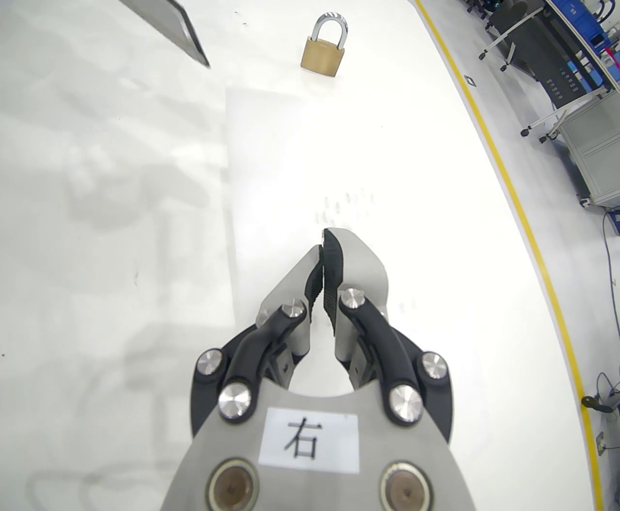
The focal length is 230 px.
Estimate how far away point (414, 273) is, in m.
0.226
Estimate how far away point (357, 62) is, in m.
0.308
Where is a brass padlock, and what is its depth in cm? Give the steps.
Pixel: (321, 57)
Opposite edges: (308, 37), (343, 47)
Apparent span = sqrt((343 - 308)^2 + (47 - 37)^2) = 36 px
Real span ≈ 4.2 cm
Depth = focal length * real span / apparent span = 230 * 4.2 / 36 = 26.8 cm
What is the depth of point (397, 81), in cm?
32.2
